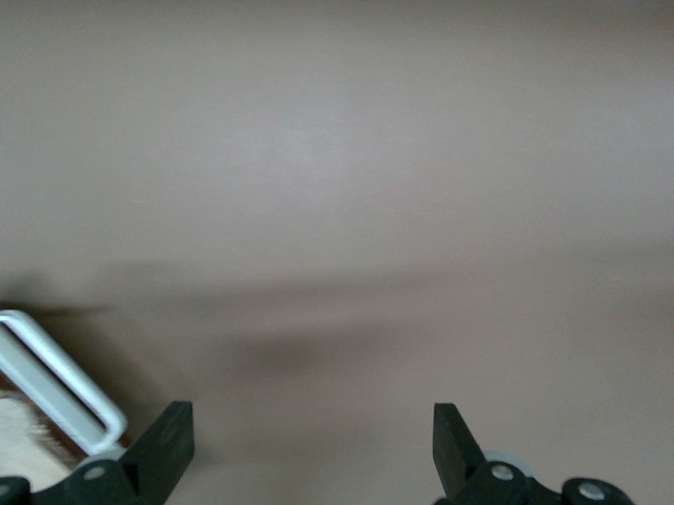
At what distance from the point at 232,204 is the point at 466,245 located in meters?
0.331

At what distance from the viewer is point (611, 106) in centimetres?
56.5

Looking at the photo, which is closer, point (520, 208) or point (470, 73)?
point (470, 73)

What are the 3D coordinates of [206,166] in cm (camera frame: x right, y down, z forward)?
(-17.6, -12.1, 53.8)

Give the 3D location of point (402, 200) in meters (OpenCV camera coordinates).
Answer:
(0.087, -0.080, 0.565)

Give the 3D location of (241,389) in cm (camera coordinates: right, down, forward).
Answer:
(-14.3, 19.1, 59.1)

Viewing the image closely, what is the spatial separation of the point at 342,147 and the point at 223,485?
0.528 metres

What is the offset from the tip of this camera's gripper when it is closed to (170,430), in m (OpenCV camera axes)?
(-0.041, 0.002, -0.037)

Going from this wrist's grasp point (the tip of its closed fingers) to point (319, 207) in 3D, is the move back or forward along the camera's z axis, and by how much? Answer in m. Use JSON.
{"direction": "forward", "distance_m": 0.394}

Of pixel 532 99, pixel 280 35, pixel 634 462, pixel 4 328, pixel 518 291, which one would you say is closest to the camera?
pixel 4 328

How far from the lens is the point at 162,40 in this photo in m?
0.510

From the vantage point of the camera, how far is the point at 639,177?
584 millimetres

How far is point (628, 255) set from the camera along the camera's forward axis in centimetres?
60.3

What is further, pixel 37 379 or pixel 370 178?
pixel 370 178

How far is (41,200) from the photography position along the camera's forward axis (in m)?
0.530

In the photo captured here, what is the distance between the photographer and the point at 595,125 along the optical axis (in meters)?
0.568

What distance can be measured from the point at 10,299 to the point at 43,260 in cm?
7.1

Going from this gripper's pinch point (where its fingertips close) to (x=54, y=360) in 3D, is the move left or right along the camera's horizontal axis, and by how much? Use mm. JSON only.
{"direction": "left", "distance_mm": 278}

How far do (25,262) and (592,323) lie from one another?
31.92 inches

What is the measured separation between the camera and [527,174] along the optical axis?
0.572 metres

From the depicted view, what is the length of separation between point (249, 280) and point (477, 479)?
19.31 inches

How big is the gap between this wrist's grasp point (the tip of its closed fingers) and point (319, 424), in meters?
0.487

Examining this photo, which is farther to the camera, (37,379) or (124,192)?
(124,192)

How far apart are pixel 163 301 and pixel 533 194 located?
21.25 inches

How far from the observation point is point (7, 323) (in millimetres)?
406

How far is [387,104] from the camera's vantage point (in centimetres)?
54.3

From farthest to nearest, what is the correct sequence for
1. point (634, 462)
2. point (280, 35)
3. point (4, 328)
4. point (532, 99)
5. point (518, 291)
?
point (634, 462)
point (518, 291)
point (532, 99)
point (280, 35)
point (4, 328)
